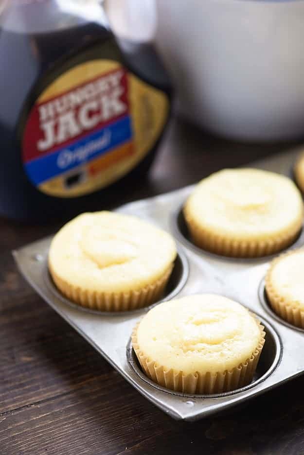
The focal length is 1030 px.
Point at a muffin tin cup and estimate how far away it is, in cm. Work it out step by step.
Pixel: (166, 294)
Edge pixels: (57, 297), (186, 281)
Size in the image = sqrt((186 - 57)^2 + (297 - 281)^2) = 130 px
Actual size ≈ 6.6 cm
Depth = focal length * actual size / size in the image = 1030 * 6.6 / 130 = 52.3 cm
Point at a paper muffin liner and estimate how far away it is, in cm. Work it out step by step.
Pixel: (199, 377)
Edge pixels: (143, 370), (254, 373)
Size in the image = sqrt((254 - 143)^2 + (373 - 370)^2) = 111 px
Actual size ≈ 5.0 cm
Depth = focal length * actual size / size in the image = 1030 * 5.0 / 111 = 46.4 cm
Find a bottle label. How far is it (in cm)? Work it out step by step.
Pixel: (90, 128)
Edge pixels: (29, 176), (147, 84)
Size in the image = sqrt((147 - 29)^2 + (176 - 84)^2) = 150 px
Actual size ≈ 8.5 cm
Depth = focal length * actual size / size in the image = 1030 * 8.5 / 150 = 58.4 cm
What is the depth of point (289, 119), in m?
0.626
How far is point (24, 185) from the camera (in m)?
0.569
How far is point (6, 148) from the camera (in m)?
0.556
